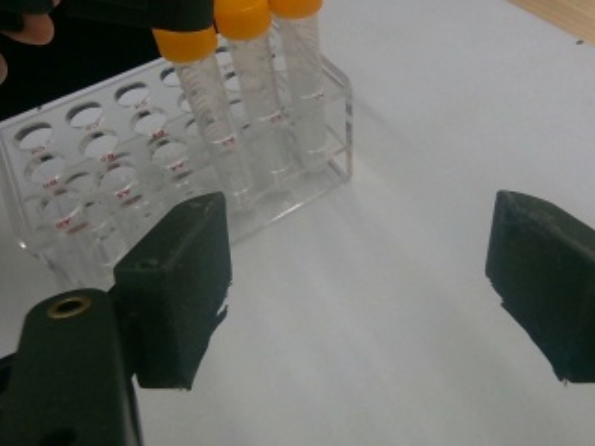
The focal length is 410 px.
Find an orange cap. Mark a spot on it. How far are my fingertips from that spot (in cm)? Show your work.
Where the fingertips would meet: at (362, 246), depth ~ 11.2 cm
Orange cap: at (185, 47), depth ~ 13.9 cm
Ahead = object depth - fingertip depth = 13.9 - 11.2 = 2.7 cm
Right of the fingertips ~ -5.9 cm
Down from the fingertips ~ -6.7 cm
Distance = sqrt(ahead**2 + right**2 + down**2) = sqrt(2.7**2 + (-5.9)**2 + (-6.7)**2) = 9.3 cm
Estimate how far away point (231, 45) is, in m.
0.155
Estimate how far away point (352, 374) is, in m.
0.187
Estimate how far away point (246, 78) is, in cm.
17.0
